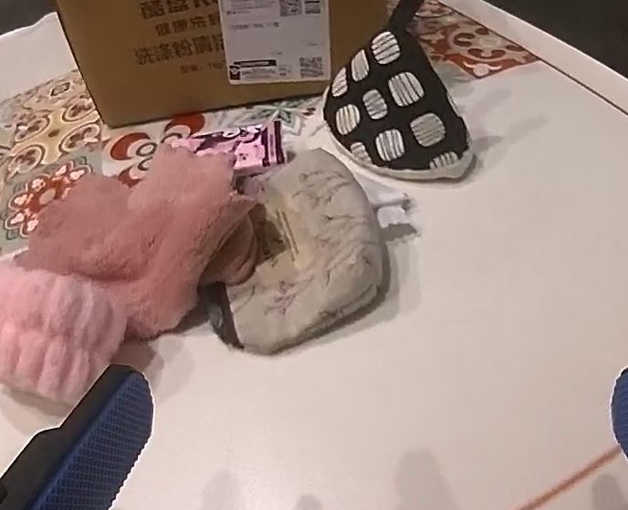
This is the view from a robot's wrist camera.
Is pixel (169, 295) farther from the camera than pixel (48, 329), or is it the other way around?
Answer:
pixel (169, 295)
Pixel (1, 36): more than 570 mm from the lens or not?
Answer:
yes
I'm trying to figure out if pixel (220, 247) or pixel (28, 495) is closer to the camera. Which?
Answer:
pixel (28, 495)
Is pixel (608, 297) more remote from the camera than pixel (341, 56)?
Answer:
no
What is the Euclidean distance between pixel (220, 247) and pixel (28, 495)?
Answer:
around 183 mm
